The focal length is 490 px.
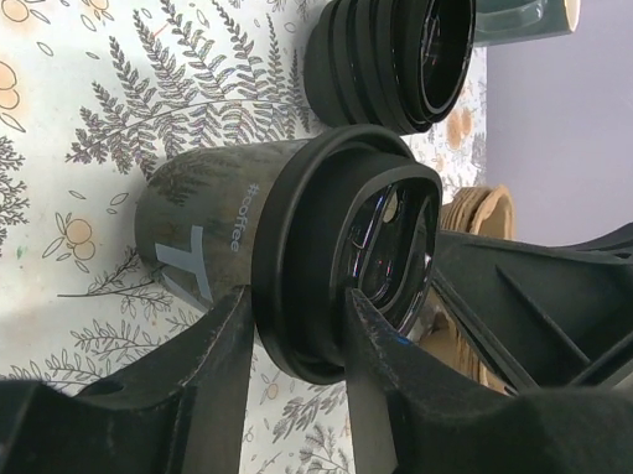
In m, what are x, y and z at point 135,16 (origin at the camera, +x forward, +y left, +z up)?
(0.201, 0.076, 0.092)

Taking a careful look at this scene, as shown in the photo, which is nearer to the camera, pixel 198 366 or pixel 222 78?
pixel 198 366

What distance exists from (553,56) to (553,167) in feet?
0.436

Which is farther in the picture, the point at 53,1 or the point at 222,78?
the point at 222,78

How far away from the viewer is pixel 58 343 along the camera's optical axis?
0.586 feet

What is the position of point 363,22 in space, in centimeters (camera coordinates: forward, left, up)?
(26.0, -2.5, 11.4)

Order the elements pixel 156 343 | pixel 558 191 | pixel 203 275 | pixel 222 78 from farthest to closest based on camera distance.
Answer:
pixel 558 191, pixel 222 78, pixel 156 343, pixel 203 275

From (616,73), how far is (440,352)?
388 mm

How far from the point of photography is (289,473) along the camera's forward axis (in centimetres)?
29.9

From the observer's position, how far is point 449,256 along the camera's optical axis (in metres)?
0.195

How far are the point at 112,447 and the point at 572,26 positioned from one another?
48.0 centimetres

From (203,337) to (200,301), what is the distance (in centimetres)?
8.3

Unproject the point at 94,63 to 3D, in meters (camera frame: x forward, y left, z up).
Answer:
(0.187, 0.087, 0.068)

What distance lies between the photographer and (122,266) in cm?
20.0

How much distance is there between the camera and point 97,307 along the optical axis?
0.627 ft

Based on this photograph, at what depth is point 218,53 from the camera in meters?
0.239

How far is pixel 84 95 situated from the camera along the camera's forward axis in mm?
184

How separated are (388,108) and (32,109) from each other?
0.580ft

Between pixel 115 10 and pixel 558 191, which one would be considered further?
pixel 558 191

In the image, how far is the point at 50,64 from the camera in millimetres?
173

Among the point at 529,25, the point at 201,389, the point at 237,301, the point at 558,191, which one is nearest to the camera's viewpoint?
the point at 201,389

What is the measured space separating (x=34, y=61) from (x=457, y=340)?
36.4cm

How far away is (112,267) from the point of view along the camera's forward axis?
196 millimetres
